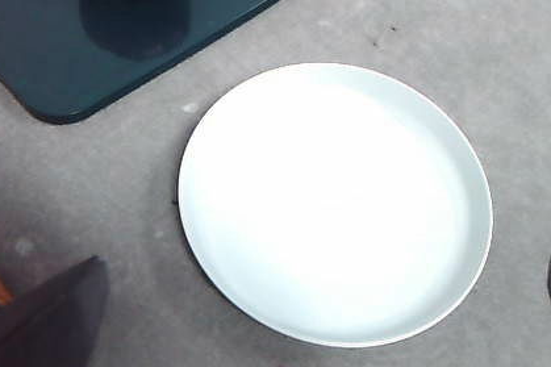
Is the tray at <71, 41> left or right of the robot hand? left
how much further does the gripper need to advance to be level with the plate at <334, 195>
In centimeters, please. Number only. 22.1
How far forward must the end effector still travel before its fingertips come level with the tray at <71, 41>? In centimeters, please. Number only. 28.6
